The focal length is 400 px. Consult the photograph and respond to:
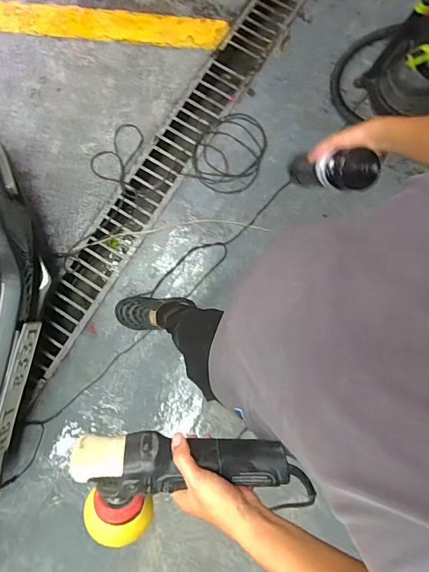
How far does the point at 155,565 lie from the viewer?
5.043ft

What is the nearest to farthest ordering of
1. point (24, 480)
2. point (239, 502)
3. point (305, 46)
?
point (239, 502)
point (24, 480)
point (305, 46)

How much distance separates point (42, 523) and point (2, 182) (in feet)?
3.954

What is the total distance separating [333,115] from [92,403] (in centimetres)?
149.6

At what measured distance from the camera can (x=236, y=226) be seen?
5.253ft

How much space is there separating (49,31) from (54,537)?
2.030m

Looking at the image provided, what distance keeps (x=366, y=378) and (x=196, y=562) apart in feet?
5.035

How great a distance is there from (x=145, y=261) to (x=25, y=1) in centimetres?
131.6

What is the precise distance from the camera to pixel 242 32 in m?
1.636

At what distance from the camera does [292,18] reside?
1.618 meters

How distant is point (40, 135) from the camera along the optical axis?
157.6 centimetres

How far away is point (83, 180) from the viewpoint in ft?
5.172

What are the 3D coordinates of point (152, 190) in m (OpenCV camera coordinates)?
(-0.260, -0.400, 1.607)

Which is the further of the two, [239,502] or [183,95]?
[183,95]

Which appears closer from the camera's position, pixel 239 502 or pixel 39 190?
pixel 239 502

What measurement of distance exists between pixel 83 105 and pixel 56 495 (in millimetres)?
1534

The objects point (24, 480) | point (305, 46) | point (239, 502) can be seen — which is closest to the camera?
point (239, 502)

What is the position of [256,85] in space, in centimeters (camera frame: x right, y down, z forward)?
(17.7, -85.0, 159.6)

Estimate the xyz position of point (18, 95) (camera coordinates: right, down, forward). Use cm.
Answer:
(-85.0, -82.4, 157.6)

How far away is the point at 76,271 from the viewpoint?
5.155 ft

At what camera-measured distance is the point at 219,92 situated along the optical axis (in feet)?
5.389

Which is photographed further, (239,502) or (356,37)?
(356,37)

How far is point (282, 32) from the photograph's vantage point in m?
1.640
